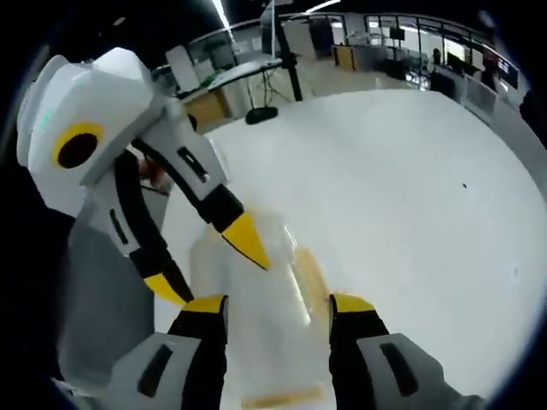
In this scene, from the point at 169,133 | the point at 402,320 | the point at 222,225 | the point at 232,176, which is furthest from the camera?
the point at 232,176

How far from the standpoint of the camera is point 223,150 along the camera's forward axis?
43.3cm

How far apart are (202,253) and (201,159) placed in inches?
7.84

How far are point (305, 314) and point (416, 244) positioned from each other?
0.170m

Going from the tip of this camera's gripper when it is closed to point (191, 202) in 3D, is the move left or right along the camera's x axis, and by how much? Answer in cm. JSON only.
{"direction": "left", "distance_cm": 6.8}

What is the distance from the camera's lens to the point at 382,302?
0.160 m

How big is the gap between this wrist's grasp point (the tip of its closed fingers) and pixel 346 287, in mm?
96

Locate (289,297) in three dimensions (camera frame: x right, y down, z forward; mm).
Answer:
(15, 103, 195)

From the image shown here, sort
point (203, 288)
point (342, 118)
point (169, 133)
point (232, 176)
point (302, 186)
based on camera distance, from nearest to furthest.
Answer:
point (169, 133)
point (203, 288)
point (302, 186)
point (232, 176)
point (342, 118)

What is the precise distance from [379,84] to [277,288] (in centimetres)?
377.7

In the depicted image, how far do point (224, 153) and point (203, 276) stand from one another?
0.303m

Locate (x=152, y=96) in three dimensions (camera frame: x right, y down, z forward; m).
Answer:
(-0.062, -0.058, 0.061)

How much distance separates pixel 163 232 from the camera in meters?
0.313

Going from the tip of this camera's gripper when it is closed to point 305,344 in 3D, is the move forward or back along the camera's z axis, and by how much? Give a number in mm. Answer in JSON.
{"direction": "forward", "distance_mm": 29}

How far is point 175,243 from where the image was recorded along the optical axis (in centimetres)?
28.8

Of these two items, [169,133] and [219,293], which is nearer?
[169,133]

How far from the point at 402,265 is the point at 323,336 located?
0.128 meters

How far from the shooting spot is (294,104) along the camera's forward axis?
1.713 ft

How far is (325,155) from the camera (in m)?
0.327

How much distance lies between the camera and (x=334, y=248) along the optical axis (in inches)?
8.57

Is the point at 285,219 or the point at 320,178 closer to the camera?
the point at 285,219

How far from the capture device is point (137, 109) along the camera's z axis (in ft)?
0.186

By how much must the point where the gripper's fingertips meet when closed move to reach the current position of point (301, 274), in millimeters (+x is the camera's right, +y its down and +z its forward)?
(19, 23, 81)

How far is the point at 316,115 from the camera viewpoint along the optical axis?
440mm

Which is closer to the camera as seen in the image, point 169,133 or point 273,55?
point 169,133

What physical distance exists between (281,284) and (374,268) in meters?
0.116

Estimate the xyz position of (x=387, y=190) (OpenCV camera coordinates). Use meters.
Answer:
(0.176, -0.032, 0.247)
